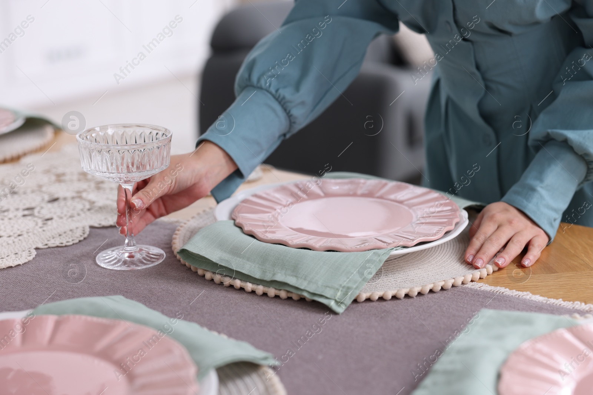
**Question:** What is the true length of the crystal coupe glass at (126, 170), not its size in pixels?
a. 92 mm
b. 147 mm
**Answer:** b.

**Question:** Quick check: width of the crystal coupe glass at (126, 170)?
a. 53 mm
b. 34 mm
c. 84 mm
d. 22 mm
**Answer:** c.

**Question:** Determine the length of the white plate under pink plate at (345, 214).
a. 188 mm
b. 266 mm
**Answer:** b.

